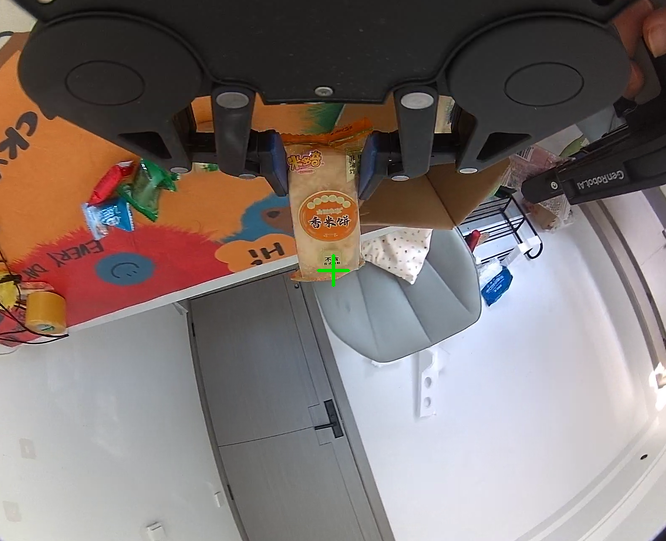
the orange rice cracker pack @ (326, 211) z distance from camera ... 0.132 m.
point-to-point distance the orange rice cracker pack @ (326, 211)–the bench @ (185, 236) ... 0.301 m.
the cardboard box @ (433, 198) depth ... 0.355 m.
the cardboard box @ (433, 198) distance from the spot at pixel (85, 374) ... 1.119 m.
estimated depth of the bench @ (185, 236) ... 0.369 m.
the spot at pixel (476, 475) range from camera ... 1.434 m.
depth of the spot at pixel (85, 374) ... 0.767 m.
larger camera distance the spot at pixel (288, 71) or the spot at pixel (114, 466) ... The spot at pixel (114, 466).
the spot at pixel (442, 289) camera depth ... 0.828 m.
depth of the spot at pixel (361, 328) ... 0.906 m.
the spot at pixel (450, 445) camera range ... 1.532 m.
